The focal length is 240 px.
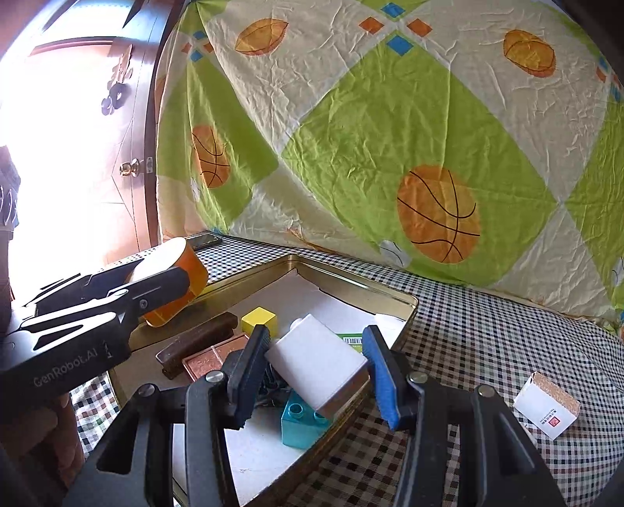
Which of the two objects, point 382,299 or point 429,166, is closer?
point 382,299

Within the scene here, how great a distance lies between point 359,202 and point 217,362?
33.5cm

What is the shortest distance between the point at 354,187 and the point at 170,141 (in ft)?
1.758

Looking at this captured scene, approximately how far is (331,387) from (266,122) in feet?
1.576

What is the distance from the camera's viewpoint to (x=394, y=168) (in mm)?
350

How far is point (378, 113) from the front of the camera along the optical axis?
323 millimetres

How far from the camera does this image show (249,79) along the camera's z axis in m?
0.377

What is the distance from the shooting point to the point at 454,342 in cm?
25.5

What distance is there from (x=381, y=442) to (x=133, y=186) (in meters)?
0.919

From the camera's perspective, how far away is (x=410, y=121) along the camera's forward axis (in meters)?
0.309

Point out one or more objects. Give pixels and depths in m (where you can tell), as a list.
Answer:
- yellow cube [259, 319]
- white block [318, 369]: 0.094 m
- teal brick [302, 425]: 0.120 m
- small box [546, 406]

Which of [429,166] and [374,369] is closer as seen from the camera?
[374,369]

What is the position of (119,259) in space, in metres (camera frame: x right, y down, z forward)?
(-0.882, -0.042, 0.816)

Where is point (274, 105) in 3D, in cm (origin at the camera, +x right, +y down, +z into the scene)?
(-7.9, -32.0, 38.6)

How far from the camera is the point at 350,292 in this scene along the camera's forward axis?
0.313 metres

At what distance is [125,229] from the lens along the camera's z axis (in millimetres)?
720

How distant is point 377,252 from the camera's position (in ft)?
1.449

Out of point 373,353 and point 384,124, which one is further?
point 384,124
